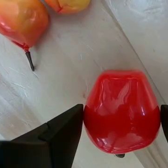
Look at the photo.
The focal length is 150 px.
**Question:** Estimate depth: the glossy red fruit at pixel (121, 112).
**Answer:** around 8.9 cm

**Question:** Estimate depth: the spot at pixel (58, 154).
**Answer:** around 7.0 cm

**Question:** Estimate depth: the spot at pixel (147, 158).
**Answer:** around 12.3 cm

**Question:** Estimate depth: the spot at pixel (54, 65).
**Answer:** around 11.7 cm

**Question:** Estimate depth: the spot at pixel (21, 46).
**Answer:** around 10.6 cm

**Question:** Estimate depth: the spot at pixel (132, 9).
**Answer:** around 9.5 cm

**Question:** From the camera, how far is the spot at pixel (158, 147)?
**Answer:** around 11.8 cm

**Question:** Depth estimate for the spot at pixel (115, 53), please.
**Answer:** around 10.5 cm

